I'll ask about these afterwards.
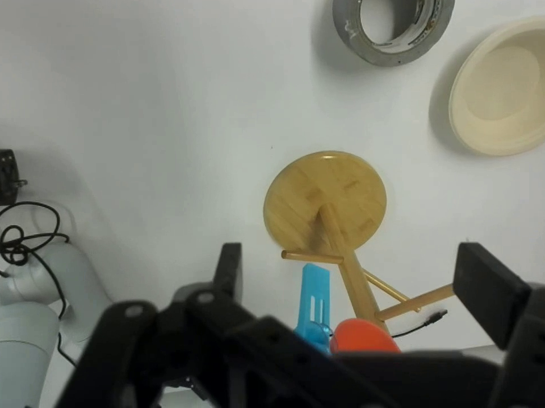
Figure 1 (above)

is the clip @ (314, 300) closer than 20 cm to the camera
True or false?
False

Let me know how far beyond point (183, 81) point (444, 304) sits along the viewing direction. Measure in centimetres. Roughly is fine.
22 cm

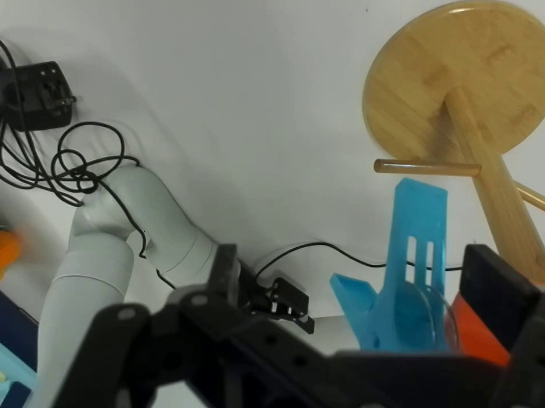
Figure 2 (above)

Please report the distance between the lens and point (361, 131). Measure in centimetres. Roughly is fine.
44 cm

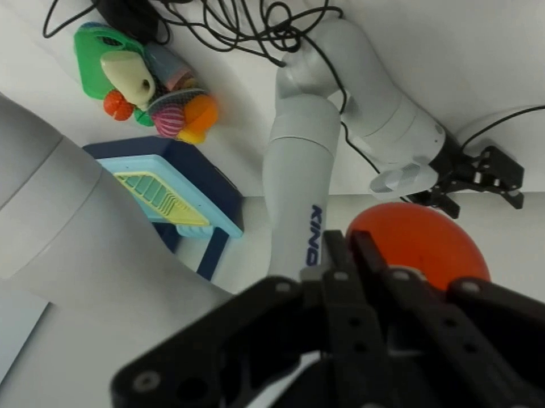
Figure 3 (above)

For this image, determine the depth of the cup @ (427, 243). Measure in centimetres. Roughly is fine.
17 cm

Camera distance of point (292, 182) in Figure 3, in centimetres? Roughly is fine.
39 cm

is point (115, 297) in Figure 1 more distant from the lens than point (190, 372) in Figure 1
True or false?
True

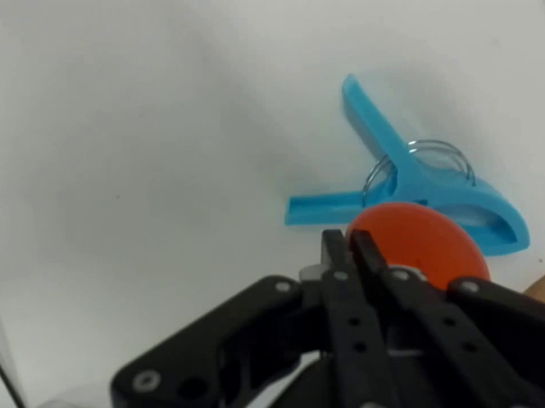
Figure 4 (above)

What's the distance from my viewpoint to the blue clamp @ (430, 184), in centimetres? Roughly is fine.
22 cm

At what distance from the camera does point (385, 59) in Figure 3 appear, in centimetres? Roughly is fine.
49 cm

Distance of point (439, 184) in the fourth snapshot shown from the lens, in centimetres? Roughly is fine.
22 cm

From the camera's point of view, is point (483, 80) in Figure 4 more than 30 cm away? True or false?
False

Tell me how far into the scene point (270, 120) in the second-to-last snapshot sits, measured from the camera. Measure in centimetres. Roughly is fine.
67 cm

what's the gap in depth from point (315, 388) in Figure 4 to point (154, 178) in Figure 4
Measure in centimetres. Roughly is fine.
16 cm

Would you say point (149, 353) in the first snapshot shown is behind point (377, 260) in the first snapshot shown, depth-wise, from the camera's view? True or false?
False

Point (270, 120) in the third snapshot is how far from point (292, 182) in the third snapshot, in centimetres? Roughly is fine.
30 cm

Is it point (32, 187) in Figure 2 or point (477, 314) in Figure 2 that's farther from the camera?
Point (32, 187) in Figure 2

